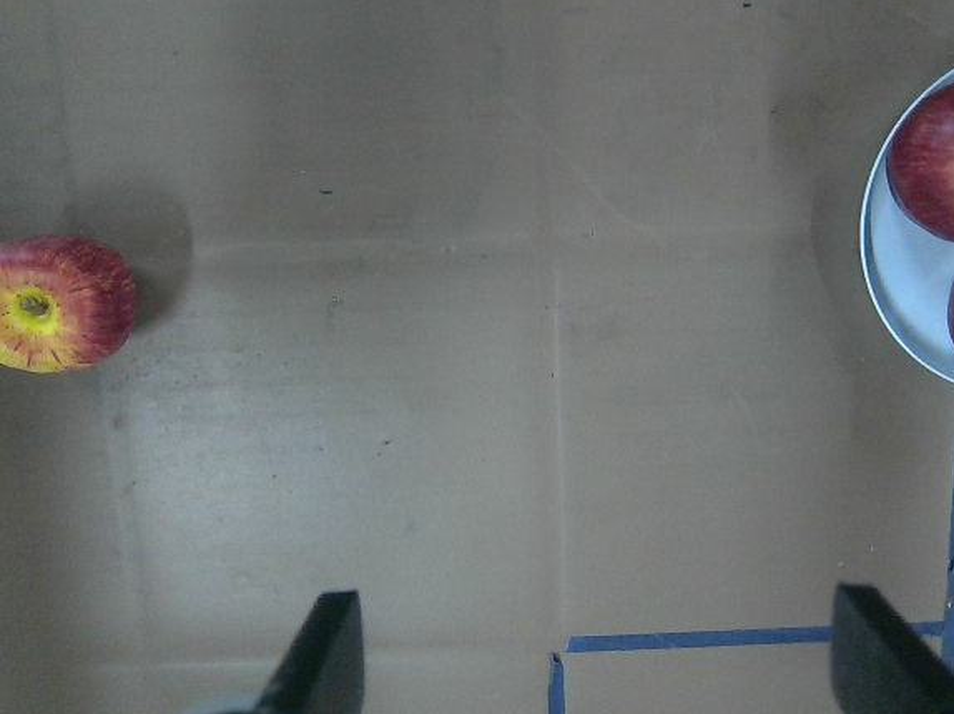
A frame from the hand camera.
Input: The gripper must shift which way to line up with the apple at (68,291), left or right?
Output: left
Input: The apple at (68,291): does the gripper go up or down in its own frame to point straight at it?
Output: up
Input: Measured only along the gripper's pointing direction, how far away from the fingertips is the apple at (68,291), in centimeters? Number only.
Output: 20
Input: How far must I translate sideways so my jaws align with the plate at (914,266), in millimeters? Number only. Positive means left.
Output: -191
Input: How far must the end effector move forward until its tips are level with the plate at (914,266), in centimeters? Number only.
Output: 27
